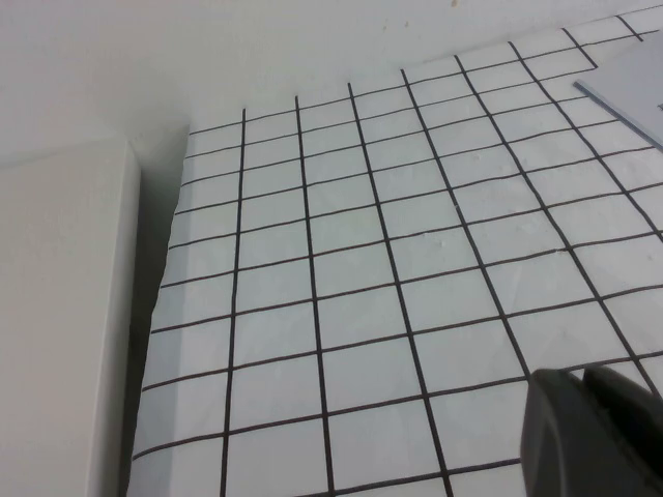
- What depth would a depth sensor at the camera report for the spot at pixel (351,231)? [millimetres] No need to be exact.
- 406mm
- depth from camera for the smooth white slab at (62,312)
[millimetres] No need to be exact.
- 403mm
- Which of the spot at pixel (407,294) and the spot at pixel (35,136) is at the front, depth-wise?
- the spot at pixel (407,294)
- I'd like the distance from the camera to the spot at pixel (587,146). [millimetres] No need to be exact.
- 421mm
- Estimate how far from the lens the spot at pixel (573,47) is. [millimetres] No need to be exact.
- 526mm
- Taking depth into account, what's the distance between the spot at pixel (549,303) and the smooth white slab at (62,312)? [millimetres] No need to be exact.
- 295mm
- Tell me the distance from the viewpoint to the spot at pixel (549,303). [millimetres] No need to be exact.
- 327mm
- What's the distance to the spot at pixel (64,381) from the camera position? [millimetres] No need to be exact.
- 357mm
